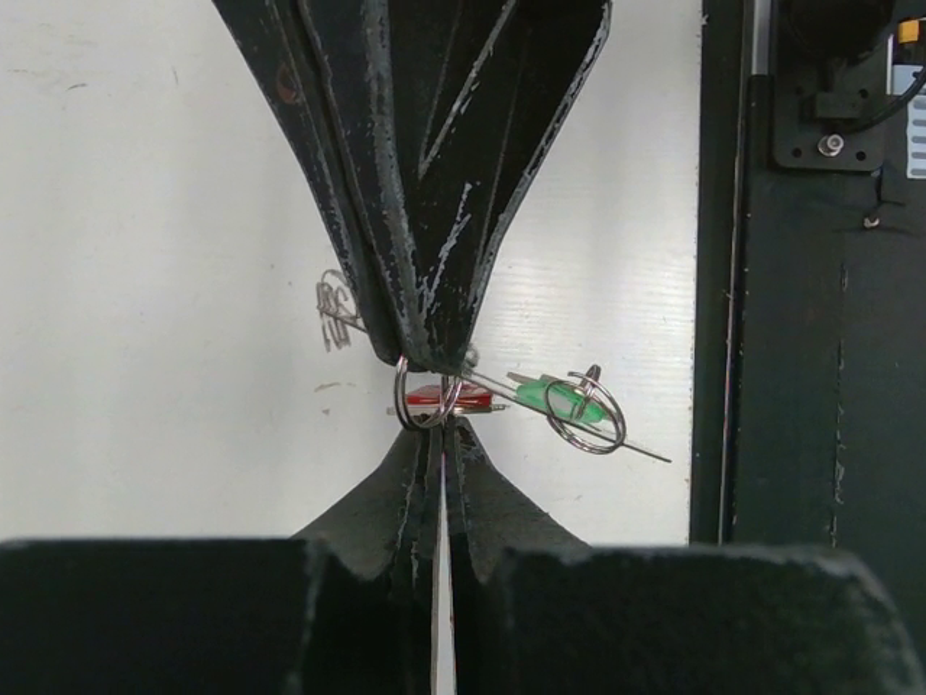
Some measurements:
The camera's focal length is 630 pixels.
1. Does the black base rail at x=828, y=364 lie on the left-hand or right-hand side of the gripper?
Going by the photo, right.
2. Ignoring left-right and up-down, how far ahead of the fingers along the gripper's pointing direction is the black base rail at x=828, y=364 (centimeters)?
16.7 cm along the approach axis.
